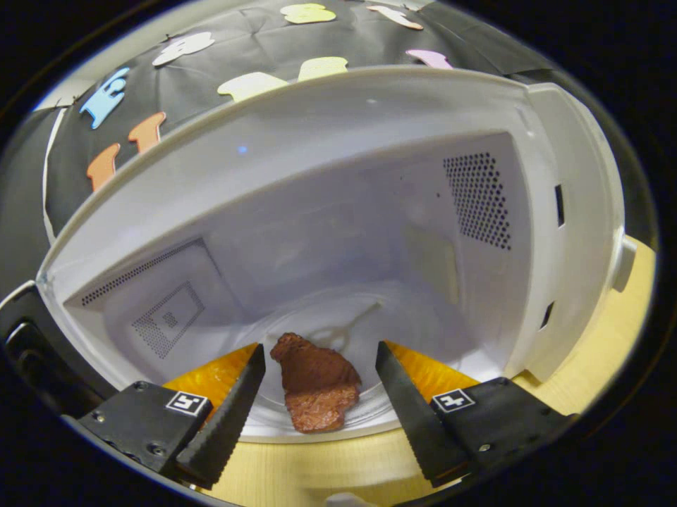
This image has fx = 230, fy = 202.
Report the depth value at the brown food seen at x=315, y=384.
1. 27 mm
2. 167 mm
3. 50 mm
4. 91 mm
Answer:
2. 167 mm
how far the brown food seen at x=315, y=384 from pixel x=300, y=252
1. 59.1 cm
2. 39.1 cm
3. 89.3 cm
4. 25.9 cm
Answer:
4. 25.9 cm
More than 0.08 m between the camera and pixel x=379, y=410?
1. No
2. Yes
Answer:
2. Yes
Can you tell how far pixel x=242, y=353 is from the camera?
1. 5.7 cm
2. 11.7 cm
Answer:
2. 11.7 cm
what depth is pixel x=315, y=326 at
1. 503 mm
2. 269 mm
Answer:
2. 269 mm
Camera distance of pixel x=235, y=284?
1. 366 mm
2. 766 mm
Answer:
1. 366 mm
